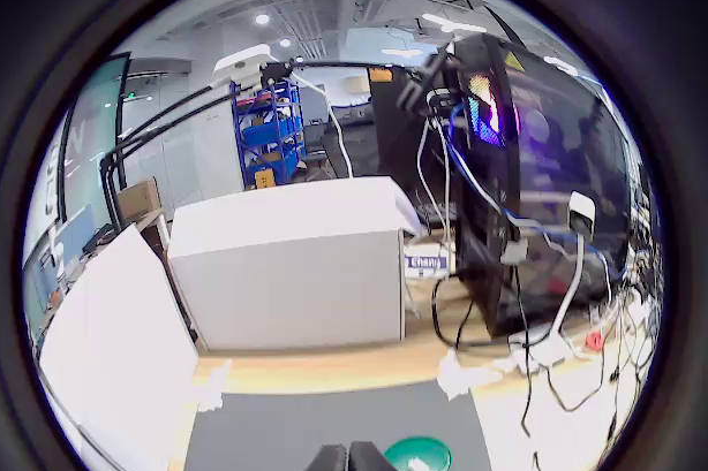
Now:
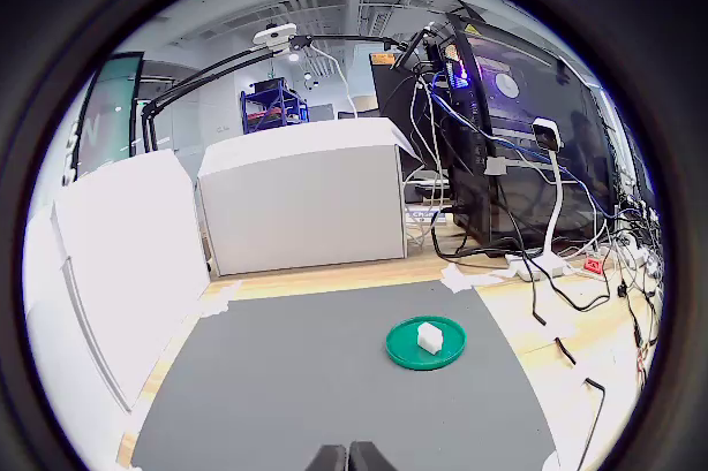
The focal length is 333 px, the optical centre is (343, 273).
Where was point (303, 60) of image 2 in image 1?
[295, 44]
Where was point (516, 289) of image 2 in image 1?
[512, 389]
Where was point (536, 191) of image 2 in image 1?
[551, 263]
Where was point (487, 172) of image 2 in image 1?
[504, 258]
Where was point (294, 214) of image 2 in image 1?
[281, 301]
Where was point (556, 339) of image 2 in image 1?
[535, 453]
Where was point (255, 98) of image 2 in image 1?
hidden
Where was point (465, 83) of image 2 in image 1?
[494, 137]
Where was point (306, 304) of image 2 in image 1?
[300, 408]
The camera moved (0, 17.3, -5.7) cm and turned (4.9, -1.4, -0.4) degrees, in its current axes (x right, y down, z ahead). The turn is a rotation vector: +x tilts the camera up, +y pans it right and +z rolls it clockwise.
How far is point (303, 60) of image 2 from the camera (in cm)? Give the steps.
In image 1: (295, 44)
Lens distortion: too large to triangulate
Depth ≈ 486.7 cm
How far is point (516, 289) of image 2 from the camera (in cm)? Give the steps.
In image 1: (512, 389)
Lens distortion: too large to triangulate
Depth ≈ 39.6 cm
